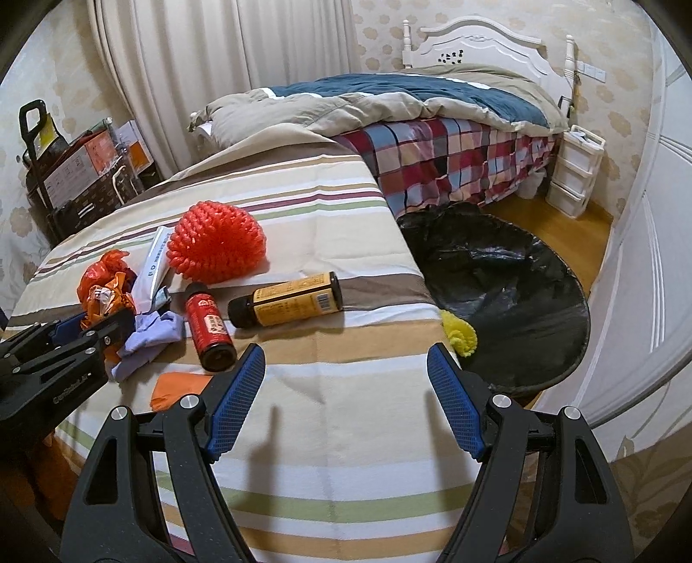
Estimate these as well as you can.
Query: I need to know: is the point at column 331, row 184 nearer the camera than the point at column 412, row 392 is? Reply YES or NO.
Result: NO.
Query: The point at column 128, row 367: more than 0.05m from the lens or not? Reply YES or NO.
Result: YES.
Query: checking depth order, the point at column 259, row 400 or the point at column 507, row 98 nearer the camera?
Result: point at column 259, row 400
